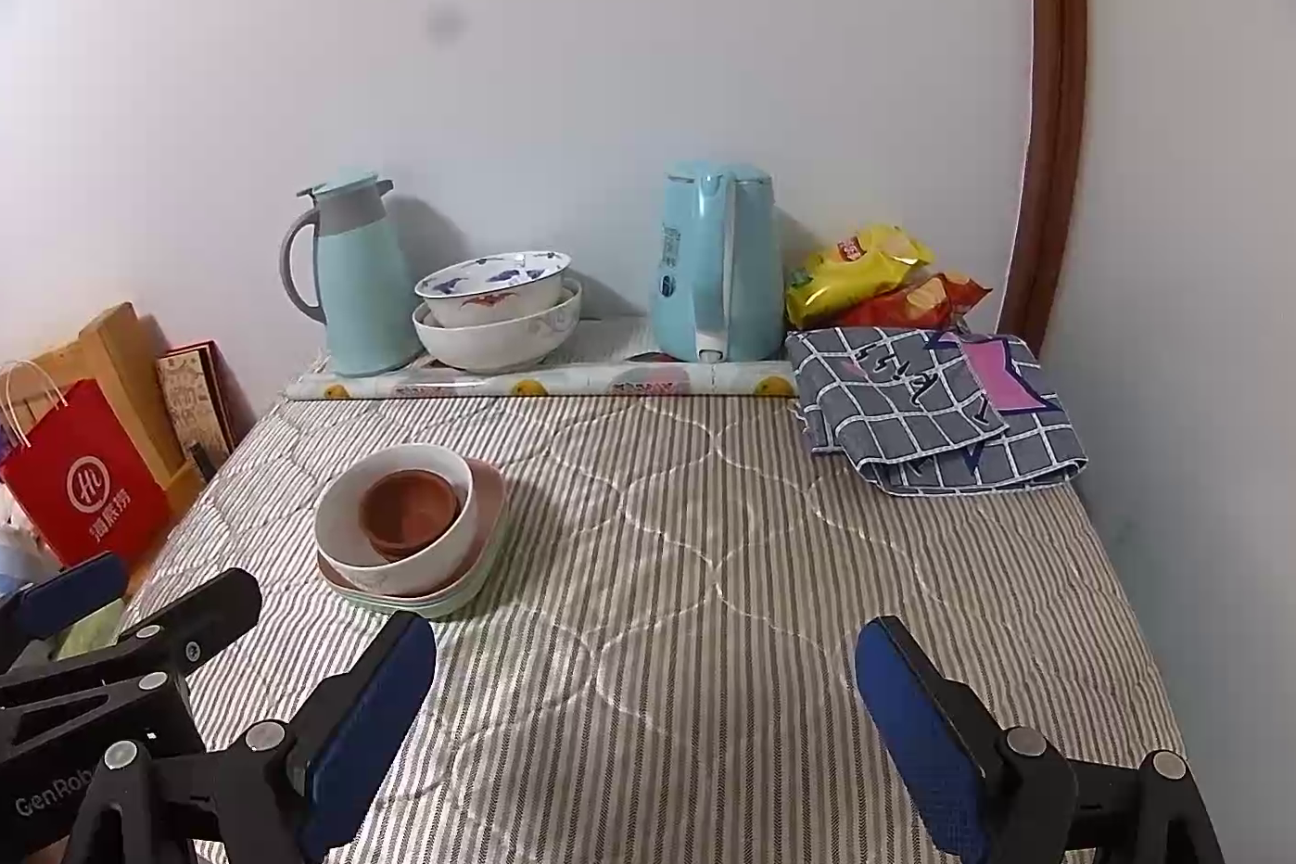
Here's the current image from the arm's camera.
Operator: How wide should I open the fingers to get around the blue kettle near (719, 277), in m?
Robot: Approximately 0.126 m.
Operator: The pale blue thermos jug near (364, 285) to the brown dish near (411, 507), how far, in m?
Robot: Roughly 0.357 m.
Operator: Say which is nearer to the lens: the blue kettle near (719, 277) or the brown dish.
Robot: The brown dish, by the look of it.
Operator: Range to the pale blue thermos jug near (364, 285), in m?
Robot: About 0.589 m from the camera.
